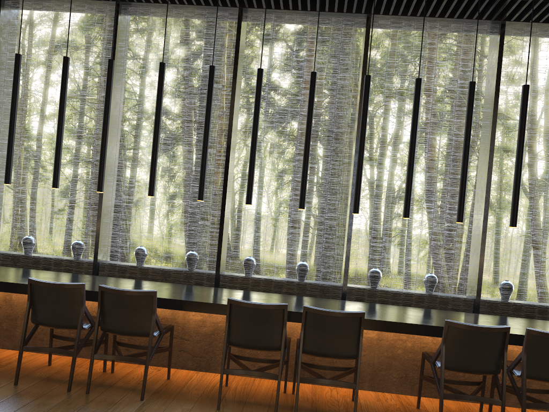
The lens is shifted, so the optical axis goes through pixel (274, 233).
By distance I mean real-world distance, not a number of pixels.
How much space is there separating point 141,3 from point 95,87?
590 inches

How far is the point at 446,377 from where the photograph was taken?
4.22 meters

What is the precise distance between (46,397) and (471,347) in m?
3.13

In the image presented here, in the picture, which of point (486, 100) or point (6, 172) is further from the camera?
point (486, 100)

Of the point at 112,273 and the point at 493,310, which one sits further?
the point at 112,273

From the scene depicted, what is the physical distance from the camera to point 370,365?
427cm

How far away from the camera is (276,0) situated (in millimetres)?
5521

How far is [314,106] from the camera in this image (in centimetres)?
1847

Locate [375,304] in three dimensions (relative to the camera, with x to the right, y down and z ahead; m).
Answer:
(1.04, 0.72, 4.88)

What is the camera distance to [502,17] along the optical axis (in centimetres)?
527

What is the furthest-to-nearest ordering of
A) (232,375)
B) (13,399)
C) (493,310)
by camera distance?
(493,310) → (232,375) → (13,399)

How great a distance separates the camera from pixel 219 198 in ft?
61.6

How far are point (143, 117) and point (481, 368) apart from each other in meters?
17.9

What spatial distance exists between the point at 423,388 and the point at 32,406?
3.15 metres

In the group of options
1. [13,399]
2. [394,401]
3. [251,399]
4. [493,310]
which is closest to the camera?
[13,399]

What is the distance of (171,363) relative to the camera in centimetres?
442

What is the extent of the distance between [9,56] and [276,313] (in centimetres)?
510

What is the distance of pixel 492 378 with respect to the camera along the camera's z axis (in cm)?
387

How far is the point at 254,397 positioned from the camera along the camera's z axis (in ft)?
12.6

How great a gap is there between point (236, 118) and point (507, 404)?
4161 millimetres

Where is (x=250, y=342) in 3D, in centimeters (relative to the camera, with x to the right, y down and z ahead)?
(-19, 83, 363)

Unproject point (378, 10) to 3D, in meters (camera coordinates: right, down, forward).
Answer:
(1.19, -2.55, 5.43)
